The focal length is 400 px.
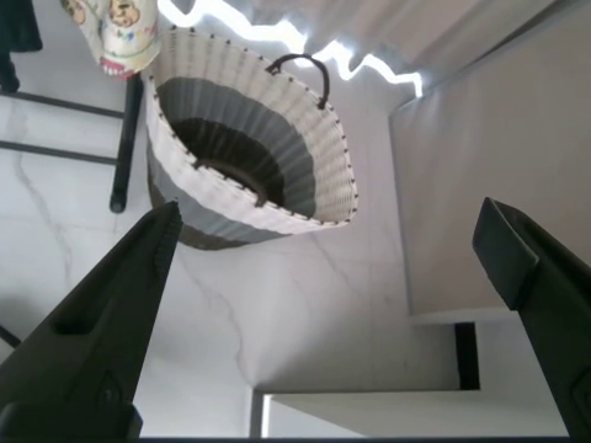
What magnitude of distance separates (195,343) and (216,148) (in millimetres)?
538

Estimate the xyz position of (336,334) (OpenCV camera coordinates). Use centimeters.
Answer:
(13.1, 35.4, 124.4)

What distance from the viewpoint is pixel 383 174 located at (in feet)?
4.881

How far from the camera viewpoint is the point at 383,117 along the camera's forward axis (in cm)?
154.8

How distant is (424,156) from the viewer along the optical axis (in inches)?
56.17

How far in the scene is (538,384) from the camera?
111.4 centimetres

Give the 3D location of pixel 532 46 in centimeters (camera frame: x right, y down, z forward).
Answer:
(69.7, -51.6, 114.5)

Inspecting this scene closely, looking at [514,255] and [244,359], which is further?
[244,359]

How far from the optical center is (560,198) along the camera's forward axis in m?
1.026

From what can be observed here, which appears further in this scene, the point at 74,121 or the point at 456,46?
the point at 456,46

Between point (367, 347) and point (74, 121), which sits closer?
point (74, 121)

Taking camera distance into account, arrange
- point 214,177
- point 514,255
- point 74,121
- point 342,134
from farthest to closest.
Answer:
point 74,121 > point 342,134 > point 214,177 > point 514,255

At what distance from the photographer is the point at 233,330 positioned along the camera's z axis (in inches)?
43.68

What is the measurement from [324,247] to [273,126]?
1.490 feet

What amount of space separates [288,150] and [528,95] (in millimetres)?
724

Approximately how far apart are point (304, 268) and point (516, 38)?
95.6cm

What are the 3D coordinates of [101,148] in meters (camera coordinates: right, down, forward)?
(-0.526, -0.199, 1.079)

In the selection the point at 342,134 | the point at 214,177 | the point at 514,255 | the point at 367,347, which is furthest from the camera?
the point at 367,347

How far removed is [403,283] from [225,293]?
0.643 m

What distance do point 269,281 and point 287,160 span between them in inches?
14.42

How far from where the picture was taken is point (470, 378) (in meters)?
1.363

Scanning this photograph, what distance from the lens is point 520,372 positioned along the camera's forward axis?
3.848ft

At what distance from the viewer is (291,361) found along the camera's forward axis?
115.9cm
